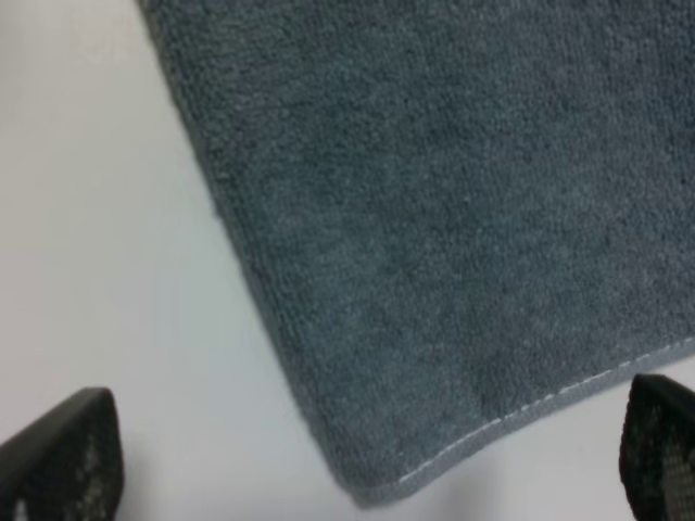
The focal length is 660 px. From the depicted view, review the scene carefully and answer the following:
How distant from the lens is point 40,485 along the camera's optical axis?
0.276ft

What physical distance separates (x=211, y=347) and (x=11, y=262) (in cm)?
5.2

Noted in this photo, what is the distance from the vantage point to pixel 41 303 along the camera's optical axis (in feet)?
0.537

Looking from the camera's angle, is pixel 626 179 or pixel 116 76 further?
pixel 626 179

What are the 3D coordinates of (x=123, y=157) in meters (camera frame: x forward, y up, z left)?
(0.163, 0.025, 0.055)

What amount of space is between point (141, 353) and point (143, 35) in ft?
0.258

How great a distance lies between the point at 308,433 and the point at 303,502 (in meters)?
0.020

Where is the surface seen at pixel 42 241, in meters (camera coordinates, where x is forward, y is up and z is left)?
(0.162, 0.005, 0.074)

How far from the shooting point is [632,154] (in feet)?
0.603

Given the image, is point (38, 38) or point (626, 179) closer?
point (38, 38)

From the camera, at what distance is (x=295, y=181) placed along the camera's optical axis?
168 mm

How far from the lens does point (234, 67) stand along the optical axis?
0.161 meters

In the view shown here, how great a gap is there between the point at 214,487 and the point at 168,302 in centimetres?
5.2

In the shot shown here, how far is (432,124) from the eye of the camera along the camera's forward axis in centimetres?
17.3

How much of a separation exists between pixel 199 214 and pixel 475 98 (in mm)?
77

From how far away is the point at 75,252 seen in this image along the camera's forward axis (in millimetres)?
164

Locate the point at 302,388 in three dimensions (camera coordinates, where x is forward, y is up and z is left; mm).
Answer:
(177, -34, 13)

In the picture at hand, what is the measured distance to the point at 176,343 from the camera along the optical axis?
0.564 feet

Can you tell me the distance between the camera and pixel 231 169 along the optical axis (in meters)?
0.165

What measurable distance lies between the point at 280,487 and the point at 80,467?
0.316ft
